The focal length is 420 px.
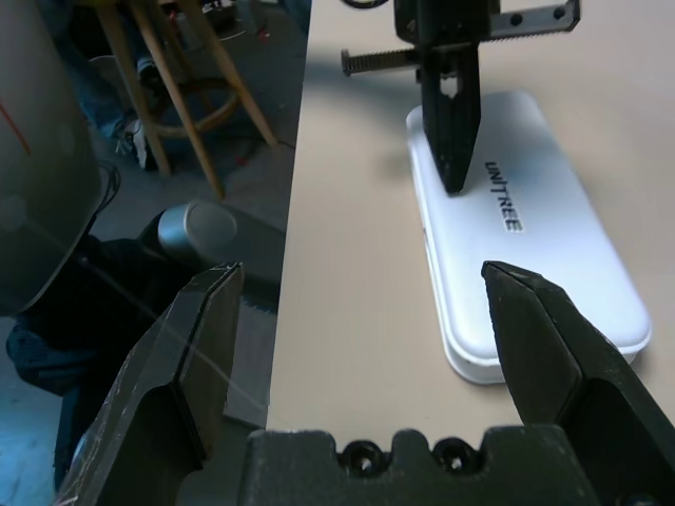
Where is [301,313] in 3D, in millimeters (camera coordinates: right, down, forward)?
(-16, 33, 228)

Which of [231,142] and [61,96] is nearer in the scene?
[61,96]

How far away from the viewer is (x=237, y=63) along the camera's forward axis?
213.4cm

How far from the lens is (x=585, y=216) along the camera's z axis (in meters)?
0.220

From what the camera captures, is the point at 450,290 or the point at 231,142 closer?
the point at 450,290

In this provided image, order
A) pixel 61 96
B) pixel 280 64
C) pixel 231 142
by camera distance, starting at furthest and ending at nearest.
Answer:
pixel 280 64, pixel 231 142, pixel 61 96

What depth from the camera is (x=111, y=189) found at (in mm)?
1648

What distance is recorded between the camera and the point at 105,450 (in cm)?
6.4

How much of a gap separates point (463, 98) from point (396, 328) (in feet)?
0.412

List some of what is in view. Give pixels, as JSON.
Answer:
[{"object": "case", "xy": [548, 274]}]

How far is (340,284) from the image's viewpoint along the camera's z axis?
0.774 ft

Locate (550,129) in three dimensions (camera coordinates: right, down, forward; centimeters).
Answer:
(14.1, -8.0, 26.5)

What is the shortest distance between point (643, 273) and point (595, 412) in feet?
0.563

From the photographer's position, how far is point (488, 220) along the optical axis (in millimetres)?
225

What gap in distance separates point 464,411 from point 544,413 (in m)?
0.103

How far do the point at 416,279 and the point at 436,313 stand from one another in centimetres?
2.3

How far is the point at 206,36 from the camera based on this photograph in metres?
1.312

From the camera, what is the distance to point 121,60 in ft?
4.068
